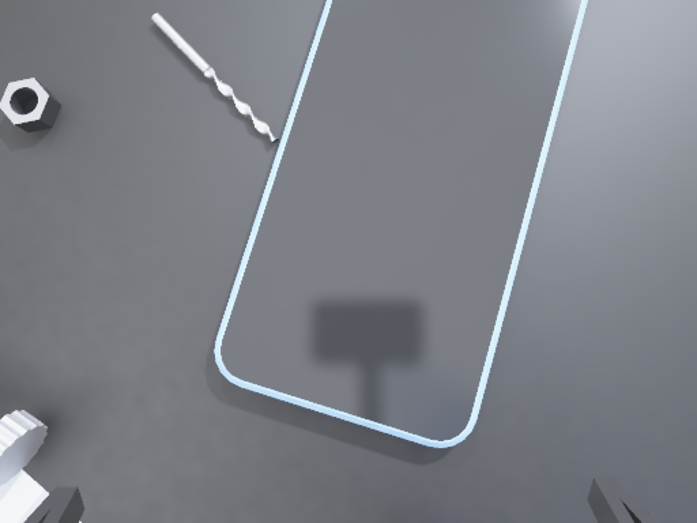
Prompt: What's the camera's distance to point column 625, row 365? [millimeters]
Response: Maybe 146 millimeters.

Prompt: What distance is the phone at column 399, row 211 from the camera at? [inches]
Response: Depth: 5.7 inches.

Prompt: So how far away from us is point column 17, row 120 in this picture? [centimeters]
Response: 15.3 centimeters.

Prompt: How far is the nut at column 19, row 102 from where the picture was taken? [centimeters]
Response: The nut at column 19, row 102 sits about 15.8 centimeters away.

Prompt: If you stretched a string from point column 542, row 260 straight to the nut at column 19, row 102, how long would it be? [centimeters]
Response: About 15.9 centimeters, straight-line.

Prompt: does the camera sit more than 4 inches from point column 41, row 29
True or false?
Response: True

